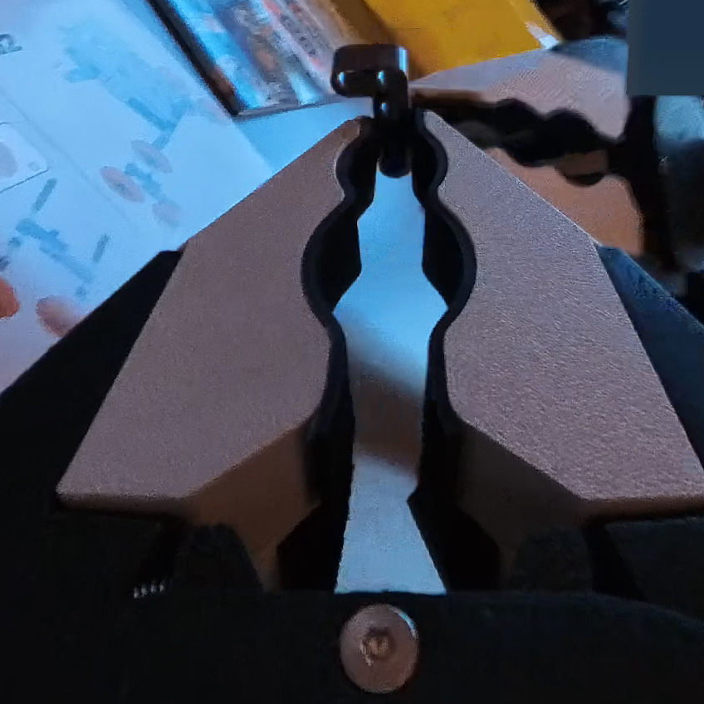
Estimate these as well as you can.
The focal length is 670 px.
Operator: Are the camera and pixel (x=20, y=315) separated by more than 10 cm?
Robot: Yes.
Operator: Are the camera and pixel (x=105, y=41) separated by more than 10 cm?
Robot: Yes.
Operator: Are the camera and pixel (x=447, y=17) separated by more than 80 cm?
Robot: No.
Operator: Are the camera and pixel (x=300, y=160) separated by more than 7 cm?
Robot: Yes.
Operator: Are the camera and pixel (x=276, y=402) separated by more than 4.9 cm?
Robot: Yes.
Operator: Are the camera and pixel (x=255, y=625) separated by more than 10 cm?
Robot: No.
